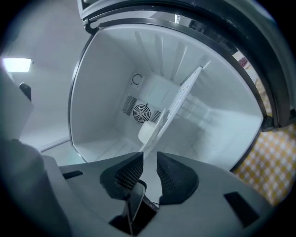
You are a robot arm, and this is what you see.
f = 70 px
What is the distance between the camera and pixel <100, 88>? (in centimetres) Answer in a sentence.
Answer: Pixel <100, 88> appears at a camera distance of 19.3 cm.
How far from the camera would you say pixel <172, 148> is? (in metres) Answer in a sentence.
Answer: The estimated depth of pixel <172, 148> from the camera is 0.309 m.
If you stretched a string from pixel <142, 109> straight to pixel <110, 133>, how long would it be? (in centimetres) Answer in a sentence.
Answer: As the crow flies, pixel <142, 109> to pixel <110, 133> is 21.7 cm.
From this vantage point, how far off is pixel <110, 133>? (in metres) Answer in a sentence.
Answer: From where the picture was taken, pixel <110, 133> is about 0.344 m away.
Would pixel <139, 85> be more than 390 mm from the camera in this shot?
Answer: No.
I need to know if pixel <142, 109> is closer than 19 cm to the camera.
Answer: No.
